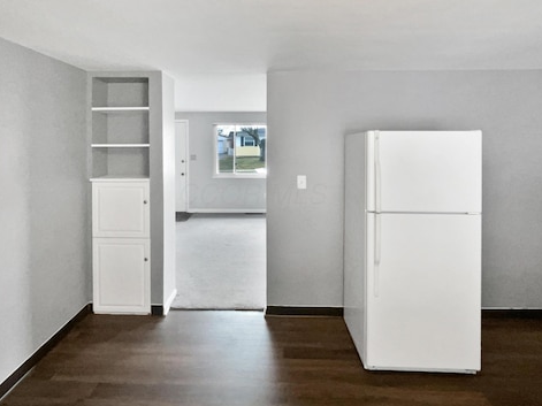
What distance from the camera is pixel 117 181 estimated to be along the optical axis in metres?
4.23

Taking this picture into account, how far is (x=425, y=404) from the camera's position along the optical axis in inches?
114

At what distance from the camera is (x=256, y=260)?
20.4 feet

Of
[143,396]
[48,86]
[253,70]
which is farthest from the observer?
[253,70]

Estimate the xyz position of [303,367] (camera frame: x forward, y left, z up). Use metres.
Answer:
(3.35, -0.22, -1.14)

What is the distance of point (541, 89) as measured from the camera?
4.16m

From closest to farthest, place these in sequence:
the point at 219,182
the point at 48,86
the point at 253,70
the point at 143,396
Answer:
the point at 143,396 < the point at 48,86 < the point at 253,70 < the point at 219,182

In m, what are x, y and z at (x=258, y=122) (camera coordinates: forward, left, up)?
(10.38, 0.28, 1.76)

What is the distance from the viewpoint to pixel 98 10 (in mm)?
2292

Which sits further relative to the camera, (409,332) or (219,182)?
(219,182)

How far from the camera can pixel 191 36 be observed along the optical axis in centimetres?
282

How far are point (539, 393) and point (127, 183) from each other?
3459mm

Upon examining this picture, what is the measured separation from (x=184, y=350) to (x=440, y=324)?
1.83 meters

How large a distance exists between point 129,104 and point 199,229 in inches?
167

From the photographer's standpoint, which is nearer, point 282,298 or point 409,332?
point 409,332

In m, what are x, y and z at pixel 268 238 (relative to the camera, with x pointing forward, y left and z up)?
(4.28, 0.02, -0.32)

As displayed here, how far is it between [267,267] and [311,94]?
5.22 feet

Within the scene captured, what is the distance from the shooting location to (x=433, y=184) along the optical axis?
125 inches

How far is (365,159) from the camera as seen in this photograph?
3285 millimetres

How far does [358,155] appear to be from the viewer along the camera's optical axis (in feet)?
11.7

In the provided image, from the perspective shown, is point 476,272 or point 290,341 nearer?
point 476,272

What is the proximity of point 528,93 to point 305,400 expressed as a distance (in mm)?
3189

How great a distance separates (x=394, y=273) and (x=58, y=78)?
289cm
